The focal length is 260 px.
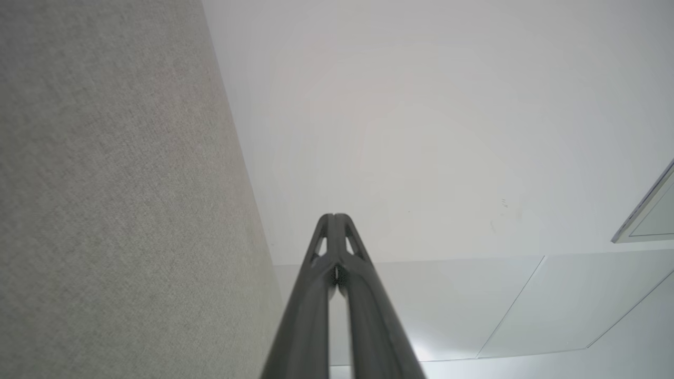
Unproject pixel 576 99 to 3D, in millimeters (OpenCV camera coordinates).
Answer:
(463, -154, 466)

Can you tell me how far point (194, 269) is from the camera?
0.798ft

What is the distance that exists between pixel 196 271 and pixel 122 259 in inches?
3.41

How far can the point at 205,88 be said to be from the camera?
0.29 m

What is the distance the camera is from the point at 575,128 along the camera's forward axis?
0.50m

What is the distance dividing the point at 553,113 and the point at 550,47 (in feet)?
0.43

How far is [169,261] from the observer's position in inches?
8.34

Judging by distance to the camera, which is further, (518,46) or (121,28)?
(518,46)

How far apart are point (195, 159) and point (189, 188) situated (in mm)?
32

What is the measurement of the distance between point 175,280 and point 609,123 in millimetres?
773

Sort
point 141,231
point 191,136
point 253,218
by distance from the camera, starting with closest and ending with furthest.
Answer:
point 141,231
point 191,136
point 253,218

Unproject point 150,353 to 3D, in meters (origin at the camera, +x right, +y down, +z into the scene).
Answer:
(-0.138, 0.131, 0.187)

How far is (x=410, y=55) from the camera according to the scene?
456mm

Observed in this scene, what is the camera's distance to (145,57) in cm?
19.8

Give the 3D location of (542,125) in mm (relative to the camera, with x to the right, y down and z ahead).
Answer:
(422, -111, 504)

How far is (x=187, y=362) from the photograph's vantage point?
8.95 inches

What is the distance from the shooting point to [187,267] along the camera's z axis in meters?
0.23

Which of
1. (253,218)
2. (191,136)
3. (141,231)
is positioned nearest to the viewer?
(141,231)

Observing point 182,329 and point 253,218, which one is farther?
point 253,218

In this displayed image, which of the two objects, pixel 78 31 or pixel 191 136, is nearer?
pixel 78 31

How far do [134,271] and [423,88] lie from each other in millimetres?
498

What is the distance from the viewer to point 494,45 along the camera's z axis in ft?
1.42

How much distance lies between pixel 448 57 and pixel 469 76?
55mm
